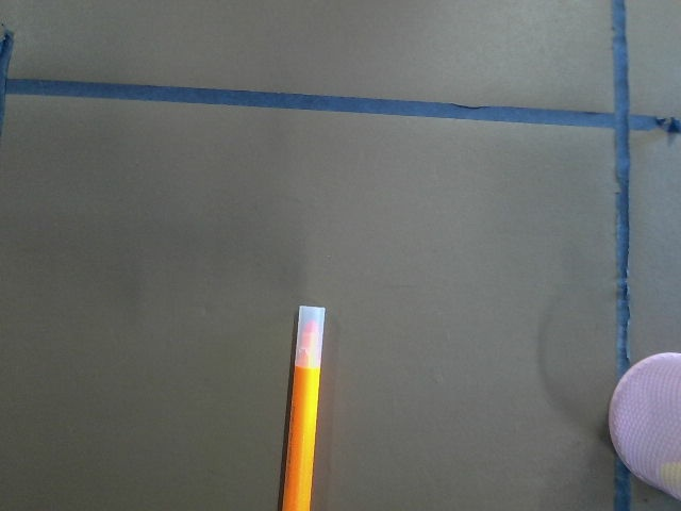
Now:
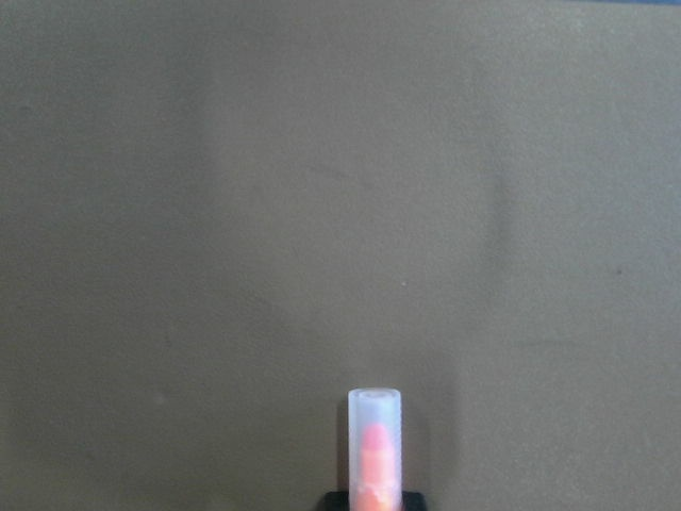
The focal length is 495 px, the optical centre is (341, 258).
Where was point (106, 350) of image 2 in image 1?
[177, 288]
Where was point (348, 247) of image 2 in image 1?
[301, 237]
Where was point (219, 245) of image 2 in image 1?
[236, 235]
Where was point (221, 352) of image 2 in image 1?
[236, 289]
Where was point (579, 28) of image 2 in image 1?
[418, 131]
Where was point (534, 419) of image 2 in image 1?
[392, 324]
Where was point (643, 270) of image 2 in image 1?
[447, 251]
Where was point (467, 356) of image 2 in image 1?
[360, 292]
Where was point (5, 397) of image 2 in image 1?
[124, 311]
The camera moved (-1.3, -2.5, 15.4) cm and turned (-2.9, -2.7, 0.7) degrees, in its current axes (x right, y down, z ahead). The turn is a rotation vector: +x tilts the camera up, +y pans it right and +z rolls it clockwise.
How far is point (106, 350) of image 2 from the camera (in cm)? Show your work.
Match in image 1: (177, 288)
Lens distortion: small
Corrected for the turn = (177, 288) rotated by (2.9, 2.7, -0.7) degrees = (203, 264)
Shift in x = 203 − 106 = 97 px
Pixels from centre = 203 − 341 = -138 px
Depth = (focal length × move right − pixels from centre × move ahead) ÷ shift = (495 × (-1.3) − (-138) × 15.4) ÷ 97 = (-643.5 − (-2125.2)) ÷ 97 = 1481.7 ÷ 97 = 15.3 cm
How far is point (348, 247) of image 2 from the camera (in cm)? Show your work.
Match in image 1: (301, 237)
Lens distortion: small
Corrected for the turn = (301, 237) rotated by (2.9, 2.7, -0.7) degrees = (324, 212)
Shift in y = 212 − 247 = -35 px
Pixels from centre = 212 − 258 = -46 px
Depth = (focal length × move down − pixels from centre × move ahead) ÷ shift = (495 × (-2.5) − (-46) × 15.4) ÷ (-35) = (-1237.5 − (-708.4)) ÷ (-35) = -529.1 ÷ (-35) = 15.1 cm
